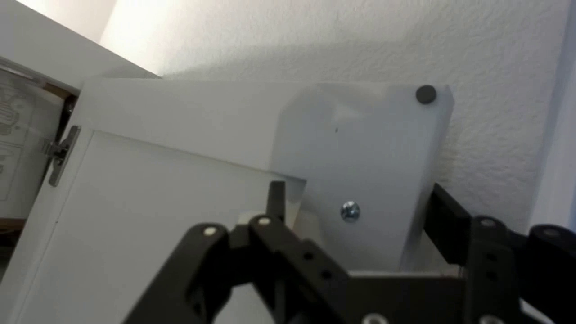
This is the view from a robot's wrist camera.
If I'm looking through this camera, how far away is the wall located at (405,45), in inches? The wall located at (405,45) sits about 9.0 in away.
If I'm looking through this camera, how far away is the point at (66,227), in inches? The point at (66,227) sits about 11.8 in away.
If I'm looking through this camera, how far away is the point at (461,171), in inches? The point at (461,171) sits about 7.3 in away.
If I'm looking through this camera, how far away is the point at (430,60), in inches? The point at (430,60) sits about 8.4 in away.
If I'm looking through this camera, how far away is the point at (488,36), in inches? The point at (488,36) sits about 7.7 in away.
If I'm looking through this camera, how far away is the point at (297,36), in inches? The point at (297,36) sits about 11.8 in away.
